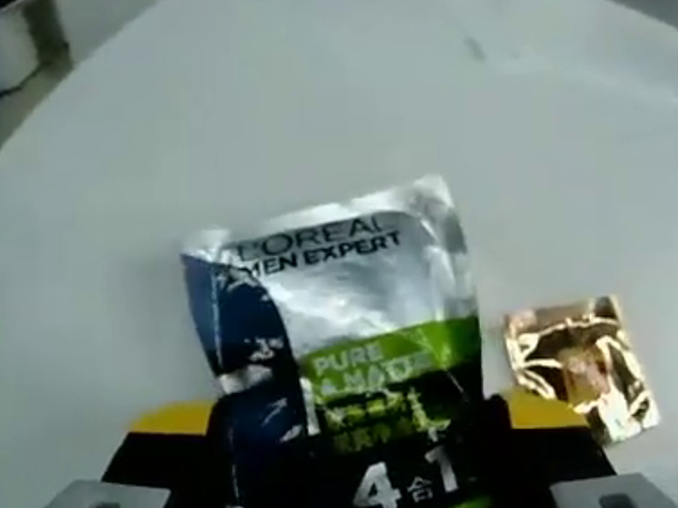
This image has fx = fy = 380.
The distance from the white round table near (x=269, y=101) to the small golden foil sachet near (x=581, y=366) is 238 millimeters.
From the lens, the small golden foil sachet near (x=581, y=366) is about 125 millimeters away.
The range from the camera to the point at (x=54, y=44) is 2104 millimeters.
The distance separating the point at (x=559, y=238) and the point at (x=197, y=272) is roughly 169 millimeters.
